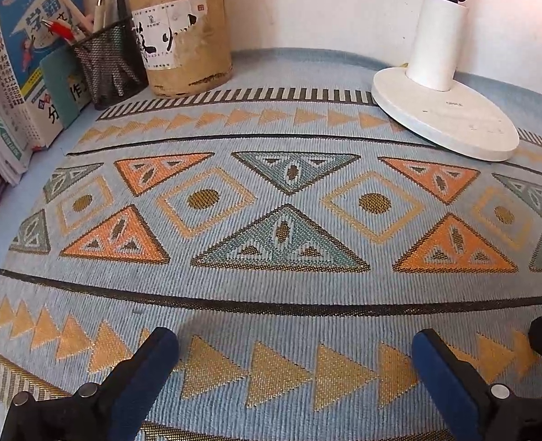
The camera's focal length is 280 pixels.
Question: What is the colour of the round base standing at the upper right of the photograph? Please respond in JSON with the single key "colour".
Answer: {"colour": "white"}

Question: depth from camera for the patterned mat at (286, 237)
Answer: 0.141m

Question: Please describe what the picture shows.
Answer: The picture shows a table covered by a cloth with geometric patterns, with several objects standing along its far edge and dark gripper fingers visible at the bottom.

Question: Compute the depth of the spot at pixel (271, 358) in camera coordinates.
Answer: 0.104m

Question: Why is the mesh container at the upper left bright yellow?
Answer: The mesh container is black, not bright yellow.

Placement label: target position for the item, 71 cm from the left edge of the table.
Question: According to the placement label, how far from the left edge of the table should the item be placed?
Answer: 71 cm

